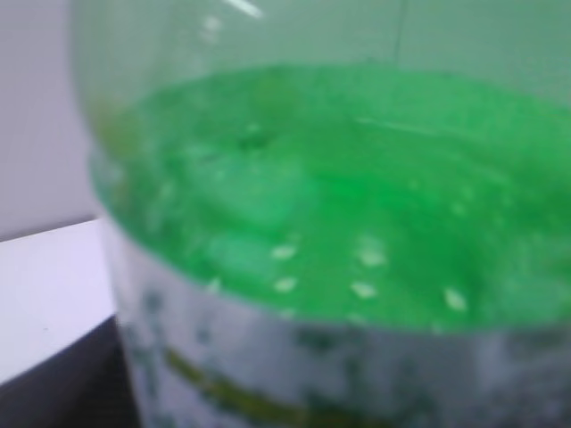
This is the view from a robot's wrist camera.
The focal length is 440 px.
Could you estimate how far the point at (33, 293) is from the camera, in centimetres? A rough figure will do.
22 centimeters

What's the range from the camera to the point at (4, 226), in centimetres? A rough figure will do.
27 centimeters

Please report the distance between the lens and the point at (45, 411). [centimetres] A rough figure will do.
6 centimeters

Along the viewing direction, how far away is the point at (20, 103), in centimetres? A rough figure will do.
24 centimeters

Q: distance between the point at (105, 407) and the point at (20, 103), in centimetres? A rough figure will do.
22 centimeters

